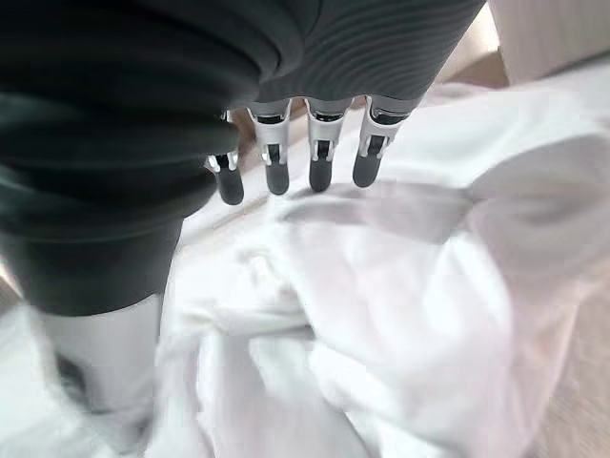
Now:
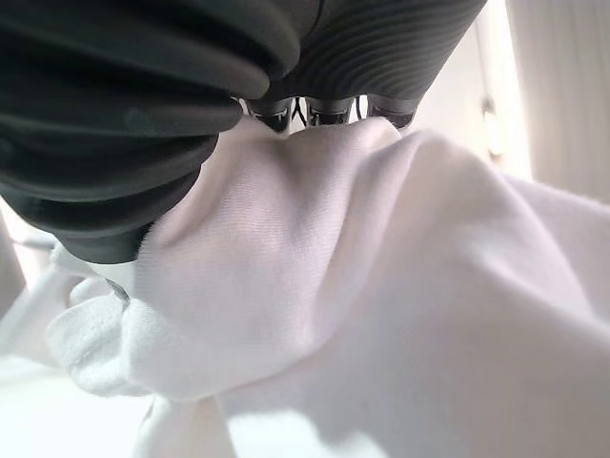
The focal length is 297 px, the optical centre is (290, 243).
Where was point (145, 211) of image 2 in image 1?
moved
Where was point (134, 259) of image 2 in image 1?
moved
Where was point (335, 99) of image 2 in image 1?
on the gripper
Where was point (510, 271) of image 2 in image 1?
out of view
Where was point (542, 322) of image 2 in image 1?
out of view
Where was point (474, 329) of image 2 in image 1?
out of view
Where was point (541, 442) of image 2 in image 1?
out of view
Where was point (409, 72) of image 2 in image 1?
on the gripper
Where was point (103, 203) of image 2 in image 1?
on the gripper
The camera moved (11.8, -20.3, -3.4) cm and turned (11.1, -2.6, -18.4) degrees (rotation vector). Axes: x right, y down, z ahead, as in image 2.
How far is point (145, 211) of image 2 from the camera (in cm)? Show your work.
Match in image 1: it moved, so can't triangulate
Estimated depth ≈ 6.3 cm
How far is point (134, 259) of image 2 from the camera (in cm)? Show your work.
Match in image 1: it moved, so can't triangulate
Estimated depth ≈ 6.9 cm
